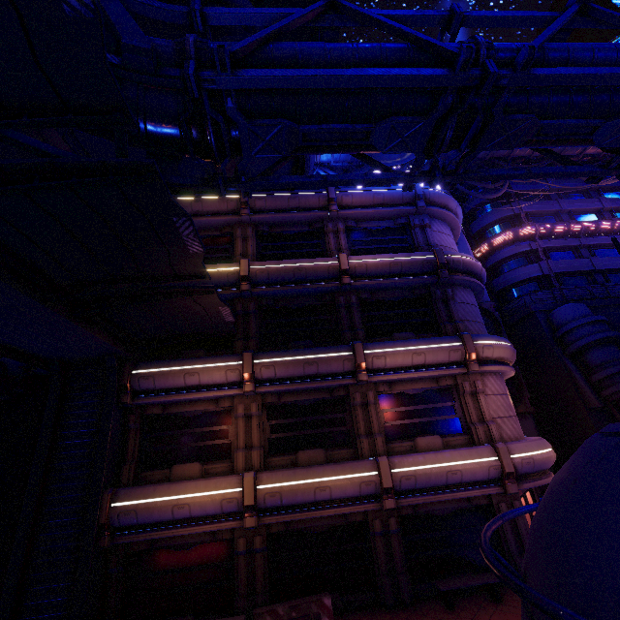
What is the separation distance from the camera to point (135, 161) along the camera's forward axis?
5.38m

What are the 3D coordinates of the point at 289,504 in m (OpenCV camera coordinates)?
(-0.76, 7.10, 11.34)

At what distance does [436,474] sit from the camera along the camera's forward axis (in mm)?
11742

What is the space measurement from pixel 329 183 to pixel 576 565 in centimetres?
716

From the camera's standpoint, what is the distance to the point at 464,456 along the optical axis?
39.7 feet

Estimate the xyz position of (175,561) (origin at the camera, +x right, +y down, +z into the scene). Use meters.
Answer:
(-4.89, 9.17, 11.30)

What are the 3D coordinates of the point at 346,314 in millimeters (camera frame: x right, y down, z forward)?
(1799, 216, 15352)

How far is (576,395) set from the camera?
803 inches

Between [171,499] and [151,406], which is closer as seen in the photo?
[171,499]

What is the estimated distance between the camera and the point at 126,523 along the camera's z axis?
425 inches

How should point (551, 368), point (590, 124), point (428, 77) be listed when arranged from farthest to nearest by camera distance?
1. point (551, 368)
2. point (590, 124)
3. point (428, 77)

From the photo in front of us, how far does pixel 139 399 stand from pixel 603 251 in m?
43.6

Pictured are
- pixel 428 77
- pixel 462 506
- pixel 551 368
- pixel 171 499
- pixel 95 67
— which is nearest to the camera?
pixel 95 67

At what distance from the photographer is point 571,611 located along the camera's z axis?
2.58 m

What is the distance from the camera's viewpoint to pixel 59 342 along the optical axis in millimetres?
10570

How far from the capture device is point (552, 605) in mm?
2709

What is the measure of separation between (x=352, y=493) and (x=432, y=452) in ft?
11.7

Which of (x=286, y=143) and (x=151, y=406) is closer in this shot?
(x=286, y=143)

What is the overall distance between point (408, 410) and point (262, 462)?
22.0 feet

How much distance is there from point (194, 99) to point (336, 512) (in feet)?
43.0

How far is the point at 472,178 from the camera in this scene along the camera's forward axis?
24.4ft

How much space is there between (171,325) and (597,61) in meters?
13.4
